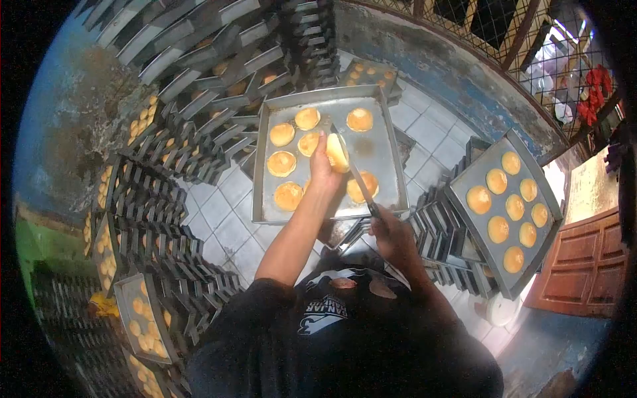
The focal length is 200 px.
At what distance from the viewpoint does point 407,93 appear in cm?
162.7

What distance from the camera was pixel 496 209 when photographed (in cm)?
48.9

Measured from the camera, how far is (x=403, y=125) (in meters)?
1.664

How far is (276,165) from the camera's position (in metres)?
0.635

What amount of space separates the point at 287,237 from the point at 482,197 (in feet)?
1.855

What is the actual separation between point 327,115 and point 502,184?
66.6 centimetres

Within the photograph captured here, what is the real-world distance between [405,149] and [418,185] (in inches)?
35.77

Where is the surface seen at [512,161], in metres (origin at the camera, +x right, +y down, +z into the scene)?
(0.658, -0.120, 0.476)

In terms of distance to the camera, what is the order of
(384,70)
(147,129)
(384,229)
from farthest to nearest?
(384,70)
(147,129)
(384,229)

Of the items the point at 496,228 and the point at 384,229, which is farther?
the point at 496,228

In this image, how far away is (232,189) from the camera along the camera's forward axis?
1712 mm

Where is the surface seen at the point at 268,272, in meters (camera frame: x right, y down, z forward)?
(-0.112, 0.153, 0.378)

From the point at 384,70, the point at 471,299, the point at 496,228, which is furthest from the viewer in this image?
the point at 384,70

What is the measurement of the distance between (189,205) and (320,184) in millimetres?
1881

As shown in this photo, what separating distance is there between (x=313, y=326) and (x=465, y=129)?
1.929 m

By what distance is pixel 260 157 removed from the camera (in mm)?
649

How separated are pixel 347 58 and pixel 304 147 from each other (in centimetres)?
184.9

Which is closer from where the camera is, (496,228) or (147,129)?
(496,228)

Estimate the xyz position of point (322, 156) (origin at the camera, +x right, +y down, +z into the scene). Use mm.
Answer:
(-4, -89, 451)

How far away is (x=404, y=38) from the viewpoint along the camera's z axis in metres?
1.214

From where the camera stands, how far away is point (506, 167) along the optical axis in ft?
1.656

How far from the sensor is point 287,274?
15.19 inches

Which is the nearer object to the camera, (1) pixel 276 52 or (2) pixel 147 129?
(1) pixel 276 52
